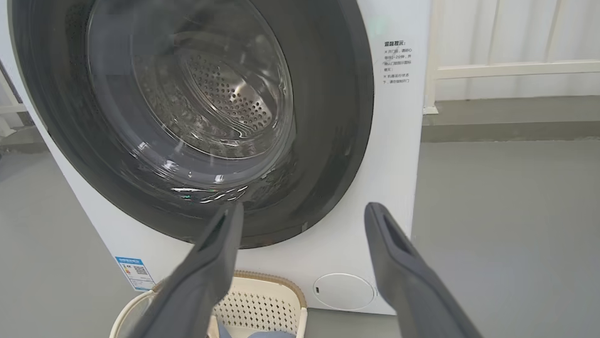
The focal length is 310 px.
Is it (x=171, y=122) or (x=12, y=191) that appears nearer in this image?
(x=171, y=122)

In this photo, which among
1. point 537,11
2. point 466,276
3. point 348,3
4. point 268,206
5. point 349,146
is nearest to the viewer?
point 348,3

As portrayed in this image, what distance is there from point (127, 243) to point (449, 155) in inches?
39.40

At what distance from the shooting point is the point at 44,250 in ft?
2.893

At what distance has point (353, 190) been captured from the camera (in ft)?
1.446

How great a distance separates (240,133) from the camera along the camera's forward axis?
0.480 metres

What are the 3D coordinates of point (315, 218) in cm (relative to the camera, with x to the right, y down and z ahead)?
(2.0, 6.8, 43.0)

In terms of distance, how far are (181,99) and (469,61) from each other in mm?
1093

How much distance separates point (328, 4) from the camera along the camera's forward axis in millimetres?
285

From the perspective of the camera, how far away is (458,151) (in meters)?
1.106

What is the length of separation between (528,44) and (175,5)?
47.76 inches

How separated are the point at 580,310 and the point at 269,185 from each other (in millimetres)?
607

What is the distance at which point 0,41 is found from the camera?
1.333 feet

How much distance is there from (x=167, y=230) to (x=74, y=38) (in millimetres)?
304

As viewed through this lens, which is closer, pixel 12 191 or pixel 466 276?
pixel 466 276

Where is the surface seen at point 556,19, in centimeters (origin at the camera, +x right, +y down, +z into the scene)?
(84.6, -49.4, 100.6)

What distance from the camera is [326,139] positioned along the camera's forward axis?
0.372 metres

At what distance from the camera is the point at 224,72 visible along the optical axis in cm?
43.0

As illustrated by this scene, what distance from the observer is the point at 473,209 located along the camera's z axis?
835 millimetres

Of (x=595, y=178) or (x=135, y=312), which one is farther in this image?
(x=595, y=178)

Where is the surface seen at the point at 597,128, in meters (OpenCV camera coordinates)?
(1.013, -0.138, 1.052)

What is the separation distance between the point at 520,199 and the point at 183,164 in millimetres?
856

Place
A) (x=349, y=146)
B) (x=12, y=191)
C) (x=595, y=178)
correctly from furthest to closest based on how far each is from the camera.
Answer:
(x=12, y=191)
(x=595, y=178)
(x=349, y=146)
